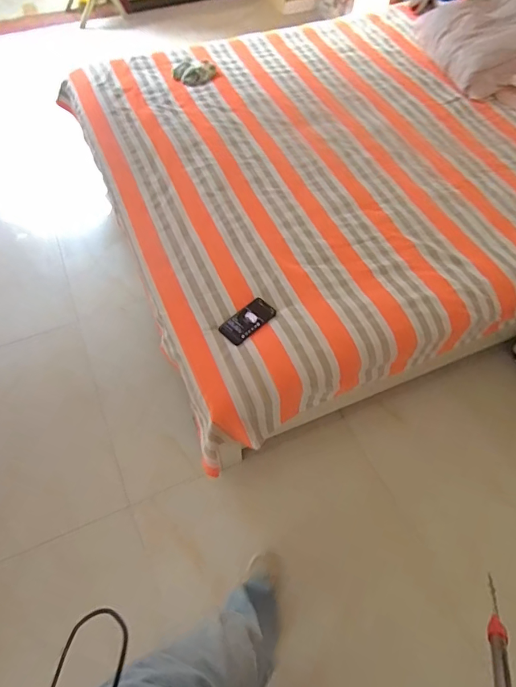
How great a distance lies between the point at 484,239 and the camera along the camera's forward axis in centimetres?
130.8

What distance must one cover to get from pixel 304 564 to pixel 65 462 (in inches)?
34.16

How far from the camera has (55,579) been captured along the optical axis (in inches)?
45.86

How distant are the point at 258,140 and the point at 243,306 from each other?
0.748 meters

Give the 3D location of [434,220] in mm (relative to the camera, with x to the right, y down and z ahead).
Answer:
(558, -389, 1384)

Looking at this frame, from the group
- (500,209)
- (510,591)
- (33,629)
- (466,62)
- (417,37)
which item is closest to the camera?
(33,629)

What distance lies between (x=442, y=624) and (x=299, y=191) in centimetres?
134.2

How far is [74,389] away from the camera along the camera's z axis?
167.7 centimetres

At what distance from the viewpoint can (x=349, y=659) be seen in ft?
3.708

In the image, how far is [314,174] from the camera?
4.842 feet

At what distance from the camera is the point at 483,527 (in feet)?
4.382

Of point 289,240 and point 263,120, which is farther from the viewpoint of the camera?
point 263,120

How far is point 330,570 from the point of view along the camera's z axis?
4.059 feet

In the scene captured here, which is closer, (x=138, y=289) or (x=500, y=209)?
(x=500, y=209)

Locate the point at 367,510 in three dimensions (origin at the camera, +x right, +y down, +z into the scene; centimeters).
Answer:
(32.9, 50.6, 131.9)

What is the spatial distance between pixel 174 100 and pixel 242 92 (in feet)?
0.869

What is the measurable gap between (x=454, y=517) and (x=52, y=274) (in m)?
1.730

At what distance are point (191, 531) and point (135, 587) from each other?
0.649 feet

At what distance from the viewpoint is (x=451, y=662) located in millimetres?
1104

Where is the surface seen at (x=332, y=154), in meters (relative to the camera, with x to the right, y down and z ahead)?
(0.264, -0.671, 1.552)

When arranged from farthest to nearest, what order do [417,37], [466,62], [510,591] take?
[417,37] > [466,62] > [510,591]

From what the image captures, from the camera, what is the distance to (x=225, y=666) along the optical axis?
63.5cm

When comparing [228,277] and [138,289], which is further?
[138,289]
